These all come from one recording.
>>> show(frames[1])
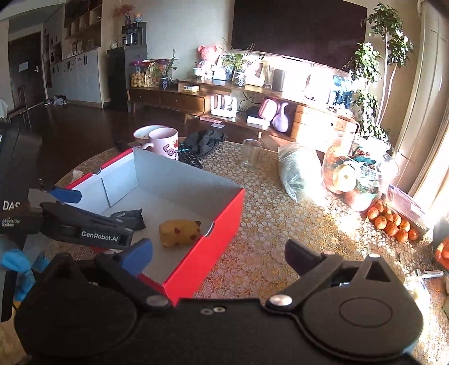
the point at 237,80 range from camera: 1.66 m
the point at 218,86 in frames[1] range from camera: 1.75 m
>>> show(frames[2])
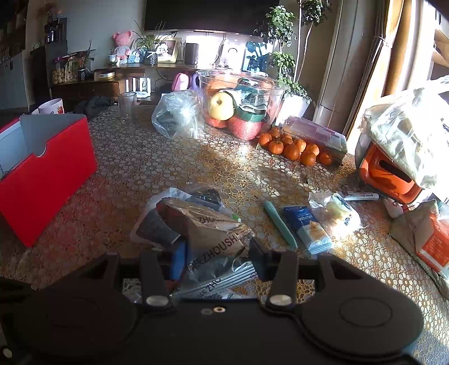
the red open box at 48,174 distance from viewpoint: 0.22 m
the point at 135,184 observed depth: 0.33 m
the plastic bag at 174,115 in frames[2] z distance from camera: 0.45 m
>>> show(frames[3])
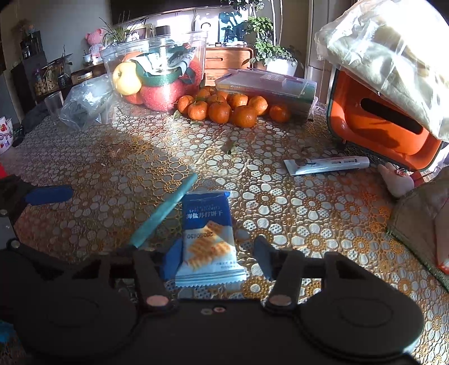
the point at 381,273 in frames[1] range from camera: 0.07 m
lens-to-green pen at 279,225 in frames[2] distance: 0.29 m
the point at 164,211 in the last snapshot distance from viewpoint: 0.18 m
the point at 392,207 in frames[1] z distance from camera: 0.44 m
